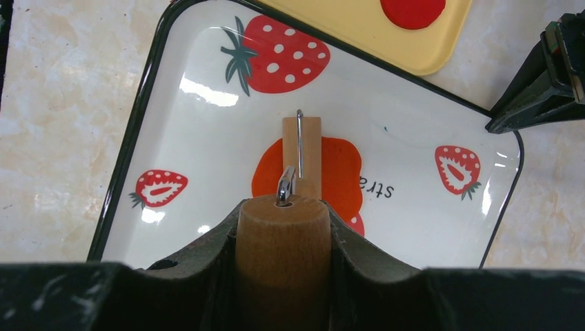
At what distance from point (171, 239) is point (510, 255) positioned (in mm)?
362

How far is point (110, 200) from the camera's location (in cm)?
22.8

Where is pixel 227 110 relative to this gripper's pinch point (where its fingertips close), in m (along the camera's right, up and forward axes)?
(-0.048, 0.066, 0.092)

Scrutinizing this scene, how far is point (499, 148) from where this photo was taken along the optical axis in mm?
310

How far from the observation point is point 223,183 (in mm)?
249

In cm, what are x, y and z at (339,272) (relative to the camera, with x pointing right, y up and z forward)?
(1.3, -3.0, 8.4)

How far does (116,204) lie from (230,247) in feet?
0.601

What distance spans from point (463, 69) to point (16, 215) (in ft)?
1.311

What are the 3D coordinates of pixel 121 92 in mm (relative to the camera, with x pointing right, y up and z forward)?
(-129, 57, 223)

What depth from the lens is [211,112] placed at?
9.40 inches

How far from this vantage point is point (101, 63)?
0.218m

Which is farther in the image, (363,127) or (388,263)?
(363,127)

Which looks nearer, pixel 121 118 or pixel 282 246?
pixel 282 246

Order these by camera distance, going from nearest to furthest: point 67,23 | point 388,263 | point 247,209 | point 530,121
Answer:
point 388,263, point 247,209, point 67,23, point 530,121

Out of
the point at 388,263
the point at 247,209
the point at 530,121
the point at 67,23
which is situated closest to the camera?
the point at 388,263

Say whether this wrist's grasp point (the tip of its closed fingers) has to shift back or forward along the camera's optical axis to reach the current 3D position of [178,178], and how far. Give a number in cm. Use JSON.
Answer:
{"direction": "forward", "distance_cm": 9.1}

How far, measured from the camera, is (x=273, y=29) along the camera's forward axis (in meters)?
0.239

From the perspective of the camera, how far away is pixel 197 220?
248 millimetres

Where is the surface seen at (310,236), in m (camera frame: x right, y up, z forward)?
(0.006, -0.023, 0.099)

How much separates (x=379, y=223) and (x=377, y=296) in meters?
0.252

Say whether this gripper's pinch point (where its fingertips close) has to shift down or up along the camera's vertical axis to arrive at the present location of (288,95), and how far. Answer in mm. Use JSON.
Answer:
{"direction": "up", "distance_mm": 81}

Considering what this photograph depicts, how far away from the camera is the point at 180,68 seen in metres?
0.229

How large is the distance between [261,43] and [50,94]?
0.526ft

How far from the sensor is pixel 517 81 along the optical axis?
0.255 meters

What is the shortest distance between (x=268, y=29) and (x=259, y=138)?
0.088 m

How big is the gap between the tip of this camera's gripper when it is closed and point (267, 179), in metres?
0.109

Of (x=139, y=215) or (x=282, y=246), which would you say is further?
(x=139, y=215)
